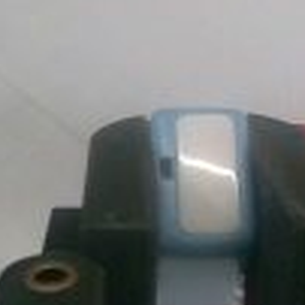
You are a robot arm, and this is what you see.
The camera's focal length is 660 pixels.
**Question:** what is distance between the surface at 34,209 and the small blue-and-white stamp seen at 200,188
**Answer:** 0.194 m

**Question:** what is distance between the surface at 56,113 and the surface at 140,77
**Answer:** 0.046 m

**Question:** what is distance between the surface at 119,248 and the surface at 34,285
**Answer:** 0.011 m

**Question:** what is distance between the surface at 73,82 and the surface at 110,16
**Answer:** 0.060 m

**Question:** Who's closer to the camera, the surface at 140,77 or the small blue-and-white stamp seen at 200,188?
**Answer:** the small blue-and-white stamp seen at 200,188

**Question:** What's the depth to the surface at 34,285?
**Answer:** 0.069 m

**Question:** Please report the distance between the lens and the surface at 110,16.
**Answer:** 0.377 m

